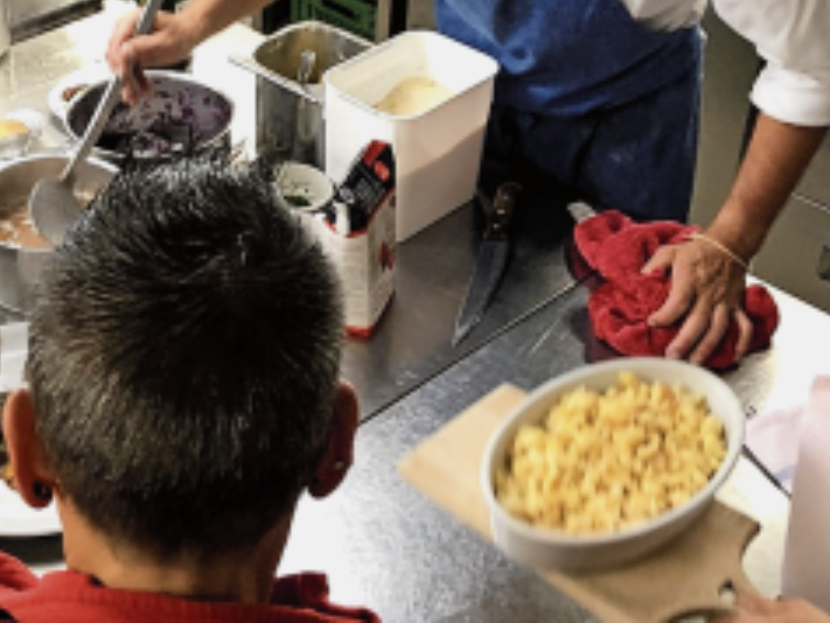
In this photo, of the white bowl of pasta at pixel 611,463 and the spoon at pixel 61,190, the more distant one is the spoon.
The straight-line distance between the spoon at pixel 61,190 and the white bowl of pasta at pixel 611,463 is 0.6 metres.
